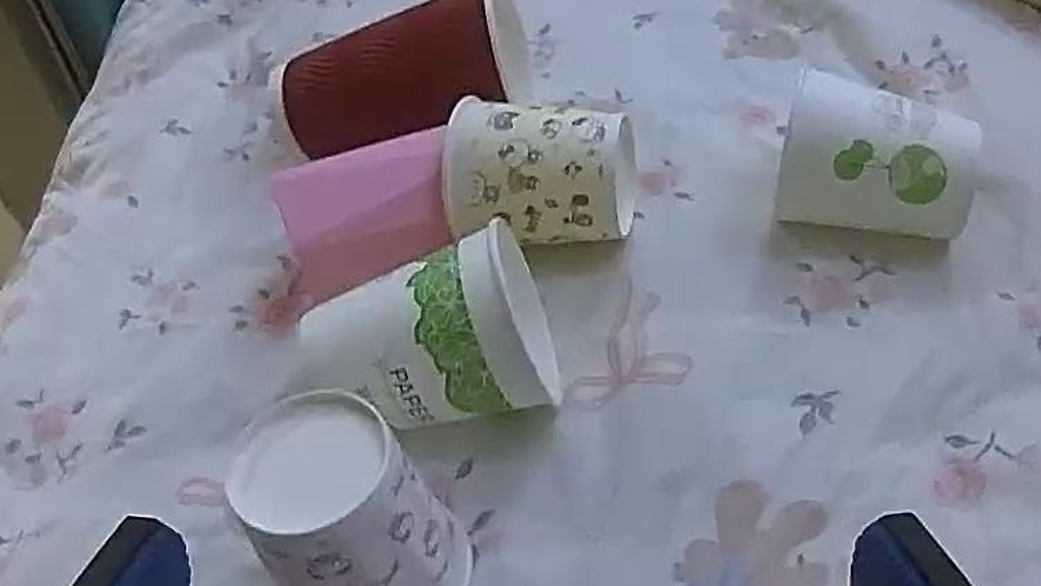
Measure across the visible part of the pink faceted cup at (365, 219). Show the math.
True span: about 6.8 cm
Edges: (288, 242), (443, 198)
Span in pixels = sqrt((443 - 288)^2 + (242 - 198)^2) = 161 px
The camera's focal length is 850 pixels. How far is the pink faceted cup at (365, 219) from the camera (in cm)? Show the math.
Distance = focal length * true span / span in pixels = 850 * 6.8 / 161 = 35.9 cm
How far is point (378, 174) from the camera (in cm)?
35.5
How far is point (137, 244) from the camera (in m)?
0.44
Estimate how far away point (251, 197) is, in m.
0.45
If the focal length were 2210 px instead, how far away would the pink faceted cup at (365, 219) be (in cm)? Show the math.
Distance = focal length * true span / span in pixels = 2210 * 6.8 / 161 = 93.3 cm
